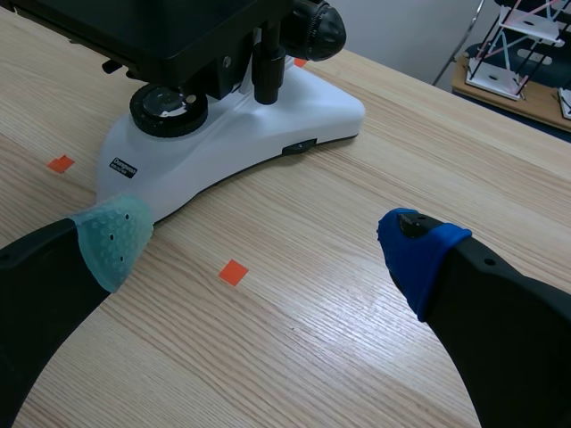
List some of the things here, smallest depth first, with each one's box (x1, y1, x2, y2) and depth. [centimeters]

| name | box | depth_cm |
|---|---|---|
| white microscope | [0, 0, 365, 221] | 30.8 |
| orange tape square | [219, 259, 249, 286] | 31.1 |
| orange tape square | [47, 155, 75, 174] | 35.2 |

